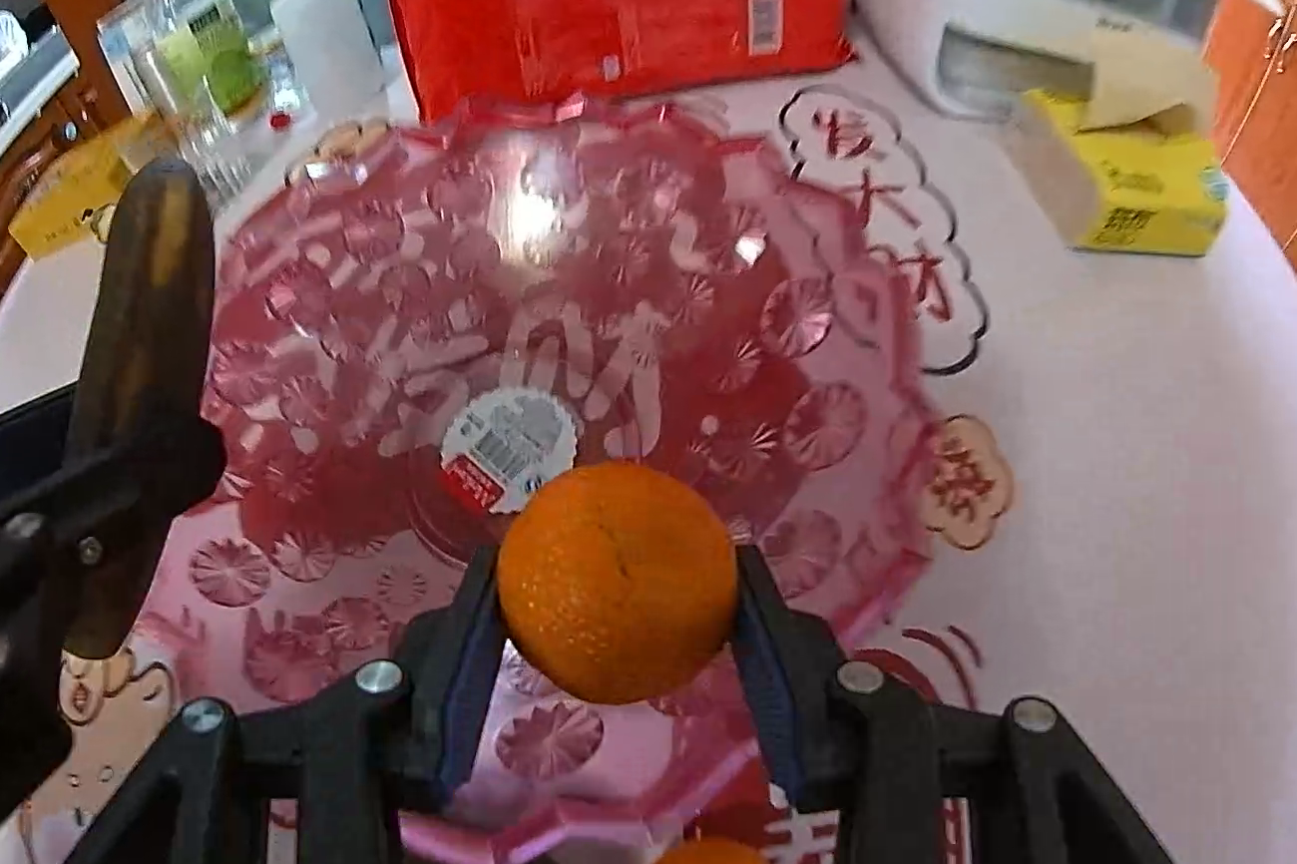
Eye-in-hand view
Side to side, the width of the orange at pixel (617,568) is about 41 mm.
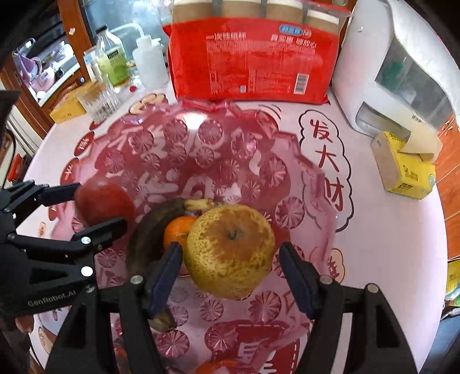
Side to side, the width of the yellow speckled pear is about 58 mm.
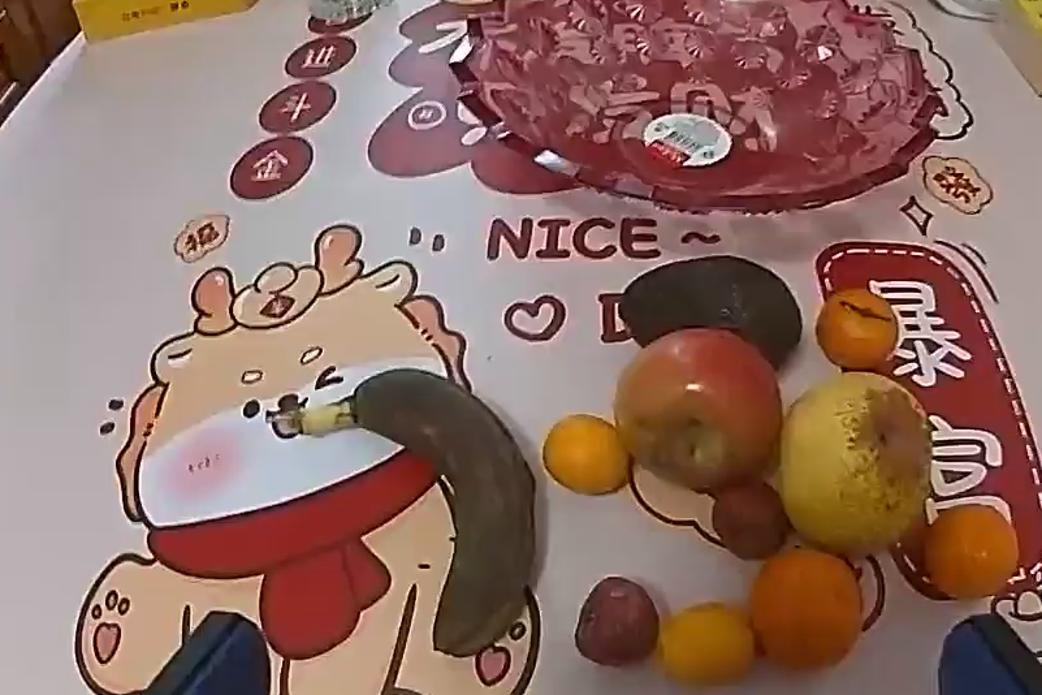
Side to side, the width of the apple at pixel (697,401) is about 63 mm.
